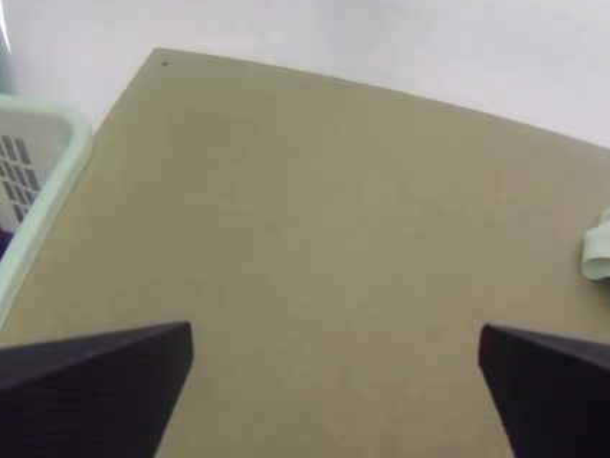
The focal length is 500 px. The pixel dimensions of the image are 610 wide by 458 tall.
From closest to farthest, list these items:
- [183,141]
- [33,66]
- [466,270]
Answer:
[466,270]
[183,141]
[33,66]

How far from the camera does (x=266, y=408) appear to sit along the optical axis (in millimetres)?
300

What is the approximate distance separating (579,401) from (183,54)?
0.512m

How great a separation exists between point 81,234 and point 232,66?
0.236 metres

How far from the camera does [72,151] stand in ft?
1.291

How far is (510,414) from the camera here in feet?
0.300

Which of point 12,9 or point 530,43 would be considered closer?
point 530,43

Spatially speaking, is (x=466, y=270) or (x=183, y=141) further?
(x=183, y=141)

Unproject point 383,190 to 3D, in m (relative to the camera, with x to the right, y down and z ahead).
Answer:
(0.065, -0.032, 0.410)

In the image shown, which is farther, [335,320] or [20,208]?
[20,208]

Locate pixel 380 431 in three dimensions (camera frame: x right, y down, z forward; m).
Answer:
(0.047, 0.129, 0.296)

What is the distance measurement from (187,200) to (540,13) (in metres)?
0.432

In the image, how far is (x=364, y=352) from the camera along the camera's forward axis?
0.328 meters

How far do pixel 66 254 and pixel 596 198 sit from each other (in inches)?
18.80

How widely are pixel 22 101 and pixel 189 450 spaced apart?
0.367 meters

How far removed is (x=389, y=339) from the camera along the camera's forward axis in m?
0.334

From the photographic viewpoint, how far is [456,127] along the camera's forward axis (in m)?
0.464

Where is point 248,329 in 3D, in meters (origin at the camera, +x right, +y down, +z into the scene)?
(-0.039, 0.068, 0.331)

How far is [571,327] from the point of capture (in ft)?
1.134

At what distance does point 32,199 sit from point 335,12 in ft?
1.382

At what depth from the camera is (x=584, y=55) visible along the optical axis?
50.0 cm

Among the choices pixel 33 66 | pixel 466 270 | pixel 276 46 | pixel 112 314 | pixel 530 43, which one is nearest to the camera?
pixel 112 314

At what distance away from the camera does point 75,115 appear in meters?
0.416
